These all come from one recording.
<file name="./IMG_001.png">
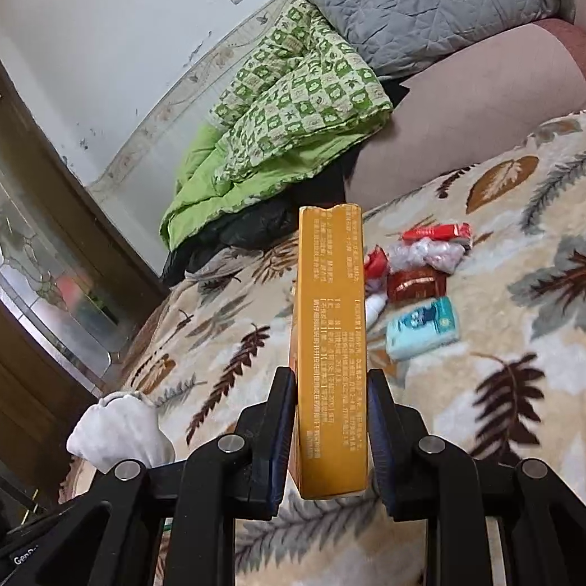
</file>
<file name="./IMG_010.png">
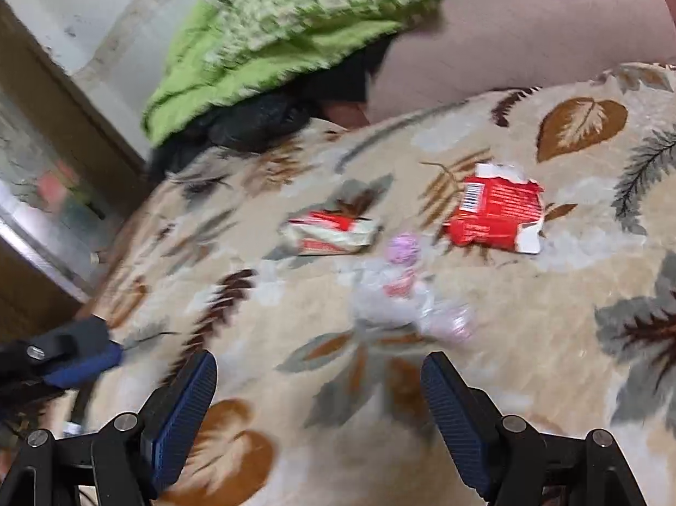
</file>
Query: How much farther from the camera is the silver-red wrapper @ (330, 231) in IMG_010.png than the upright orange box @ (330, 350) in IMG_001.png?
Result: 21.9 cm
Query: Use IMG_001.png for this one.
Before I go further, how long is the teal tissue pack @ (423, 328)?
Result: 7.5 cm
